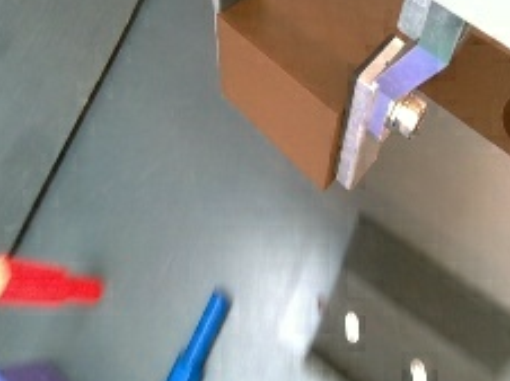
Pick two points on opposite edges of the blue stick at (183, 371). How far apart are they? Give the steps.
Actual span ~ 2.3 cm
Edges: (173, 367), (202, 380)
Span in the image = sqrt((202 - 173)**2 + (380 - 367)**2) = 32 px
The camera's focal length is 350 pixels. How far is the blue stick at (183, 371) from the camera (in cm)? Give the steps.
Depth = focal length * actual span / span in the image = 350 * 2.3 / 32 = 25.2 cm
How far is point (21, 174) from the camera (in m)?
0.327
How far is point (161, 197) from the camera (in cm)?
32.2
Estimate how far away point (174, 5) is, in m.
0.365
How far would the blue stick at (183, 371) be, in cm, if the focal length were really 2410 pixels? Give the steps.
Depth = focal length * actual span / span in the image = 2410 * 2.3 / 32 = 173.2 cm
